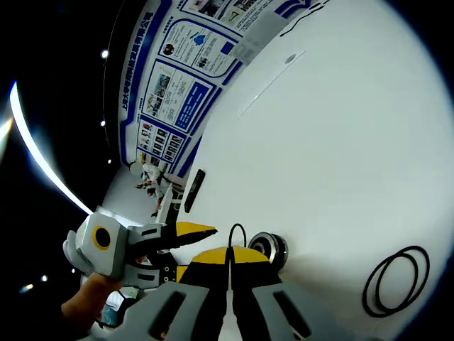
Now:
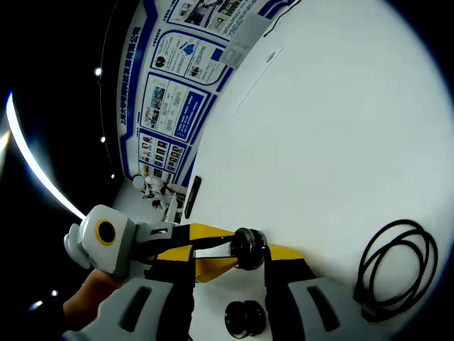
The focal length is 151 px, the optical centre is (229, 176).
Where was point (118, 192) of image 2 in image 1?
[113, 178]
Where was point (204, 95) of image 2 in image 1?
[209, 87]
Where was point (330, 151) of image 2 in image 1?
[352, 169]
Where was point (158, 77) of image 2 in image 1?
[165, 65]
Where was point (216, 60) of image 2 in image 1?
[225, 53]
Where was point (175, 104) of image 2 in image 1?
[179, 94]
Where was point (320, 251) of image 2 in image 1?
[337, 257]
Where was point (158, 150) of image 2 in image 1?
[157, 138]
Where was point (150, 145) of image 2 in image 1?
[149, 132]
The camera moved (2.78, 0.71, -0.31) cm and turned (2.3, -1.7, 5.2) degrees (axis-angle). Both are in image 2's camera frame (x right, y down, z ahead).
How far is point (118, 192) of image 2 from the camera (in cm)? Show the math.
In image 1: (113, 178)
Lens distortion: too large to triangulate
Depth by eye ≈ 351.8 cm
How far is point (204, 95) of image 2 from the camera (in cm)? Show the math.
In image 1: (209, 87)
Lens distortion: too large to triangulate
Depth by eye ≈ 198.1 cm
